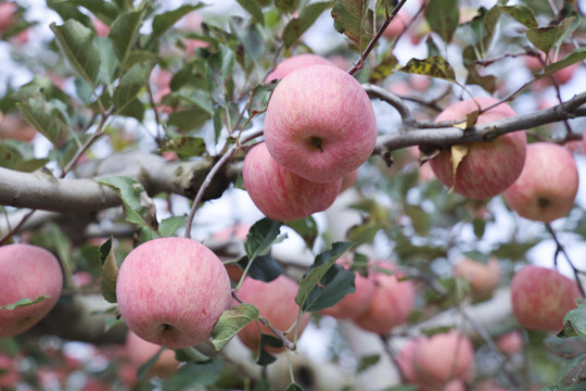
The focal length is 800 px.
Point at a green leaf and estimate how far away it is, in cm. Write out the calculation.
Location: (316, 277)
Edges: (306, 310), (349, 242)
Span in the image = √((349 - 306)² + (310 - 242)²) = 80 px
True span ≈ 6.4 cm
Depth = focal length · true span / span in the image = 800 · 6.4 / 80 = 64.0 cm
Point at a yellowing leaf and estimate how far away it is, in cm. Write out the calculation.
Location: (457, 159)
Edges: (449, 190), (465, 124)
Span in the image = √((465 - 449)² + (190 - 124)²) = 68 px
True span ≈ 5.4 cm
Depth = focal length · true span / span in the image = 800 · 5.4 / 68 = 63.5 cm
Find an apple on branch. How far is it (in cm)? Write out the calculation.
Location: (320, 124)
Edges: (302, 67), (338, 178)
Span in the image = √((338 - 302)² + (178 - 67)²) = 117 px
True span ≈ 8.0 cm
Depth = focal length · true span / span in the image = 800 · 8.0 / 117 = 54.7 cm
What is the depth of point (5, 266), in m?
0.639
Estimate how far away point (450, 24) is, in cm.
76.5
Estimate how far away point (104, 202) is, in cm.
69.9
